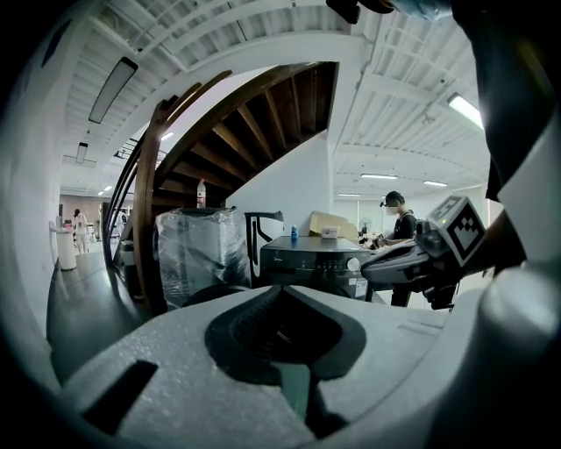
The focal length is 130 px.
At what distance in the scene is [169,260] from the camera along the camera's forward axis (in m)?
0.786

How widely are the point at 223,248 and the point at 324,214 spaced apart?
1482 millimetres

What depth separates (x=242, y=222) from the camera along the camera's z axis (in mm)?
1101

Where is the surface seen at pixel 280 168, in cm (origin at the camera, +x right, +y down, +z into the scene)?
(-1.8, -86.0, 209.4)

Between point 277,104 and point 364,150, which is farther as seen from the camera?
point 364,150

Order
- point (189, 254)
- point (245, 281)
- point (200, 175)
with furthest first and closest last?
point (200, 175) > point (245, 281) > point (189, 254)

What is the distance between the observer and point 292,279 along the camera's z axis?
2.196 feet

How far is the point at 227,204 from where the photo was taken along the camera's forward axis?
88.43 inches

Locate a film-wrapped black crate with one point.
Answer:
(189,255)

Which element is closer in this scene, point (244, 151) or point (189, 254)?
point (189, 254)

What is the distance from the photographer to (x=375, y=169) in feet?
12.057

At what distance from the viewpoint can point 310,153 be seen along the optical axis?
2049mm

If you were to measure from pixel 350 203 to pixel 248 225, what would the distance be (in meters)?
5.108

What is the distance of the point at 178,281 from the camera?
30.57 inches

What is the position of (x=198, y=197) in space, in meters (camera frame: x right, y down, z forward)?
(-0.628, -0.177, 0.906)

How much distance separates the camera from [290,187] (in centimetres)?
208.3

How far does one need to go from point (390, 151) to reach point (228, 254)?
12.716 ft

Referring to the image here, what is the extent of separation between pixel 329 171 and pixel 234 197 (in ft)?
5.466
